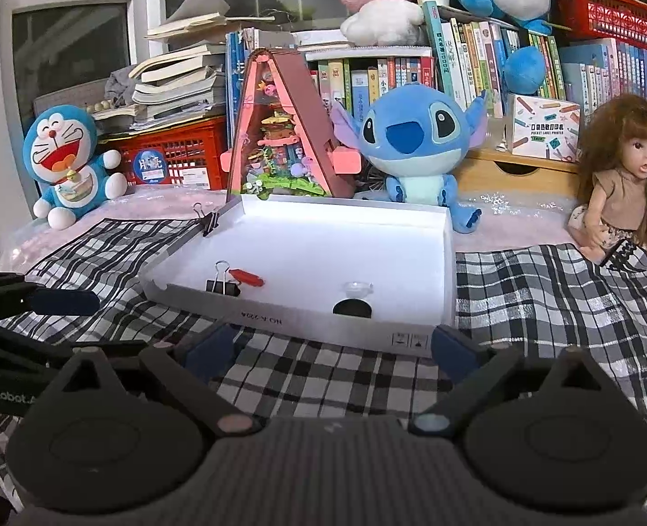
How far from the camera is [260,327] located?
27.8 cm

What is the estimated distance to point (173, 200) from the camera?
0.563 metres

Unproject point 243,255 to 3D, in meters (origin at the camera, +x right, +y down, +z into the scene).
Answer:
(-0.093, -0.009, 0.386)

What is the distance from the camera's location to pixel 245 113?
41.6 cm

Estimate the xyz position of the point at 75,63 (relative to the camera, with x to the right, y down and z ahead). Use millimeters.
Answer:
(-600, -461, 530)

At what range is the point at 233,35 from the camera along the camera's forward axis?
45.0cm

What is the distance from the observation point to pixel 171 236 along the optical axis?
429 mm

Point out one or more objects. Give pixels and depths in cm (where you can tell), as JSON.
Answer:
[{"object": "Doraemon plush", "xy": [67, 160], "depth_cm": 49.0}, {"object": "red crate", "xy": [176, 156], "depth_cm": 58.6}, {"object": "checked cloth", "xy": [564, 310], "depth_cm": 25.8}, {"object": "clear dome", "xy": [359, 290]}, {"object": "shallow white box", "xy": [339, 325], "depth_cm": 25.1}, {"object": "black binder clip", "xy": [223, 284], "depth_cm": 32.1}]

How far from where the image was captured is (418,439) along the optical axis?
52 millimetres

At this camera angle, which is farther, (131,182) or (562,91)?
(131,182)

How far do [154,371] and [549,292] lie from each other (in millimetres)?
331

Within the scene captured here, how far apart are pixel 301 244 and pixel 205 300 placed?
0.150 m

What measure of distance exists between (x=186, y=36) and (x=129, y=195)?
1.086ft

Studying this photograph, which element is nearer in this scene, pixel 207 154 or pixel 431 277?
pixel 431 277

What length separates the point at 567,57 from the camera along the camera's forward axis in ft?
1.271

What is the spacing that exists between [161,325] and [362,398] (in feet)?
0.645

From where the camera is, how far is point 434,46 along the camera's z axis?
43.3 centimetres
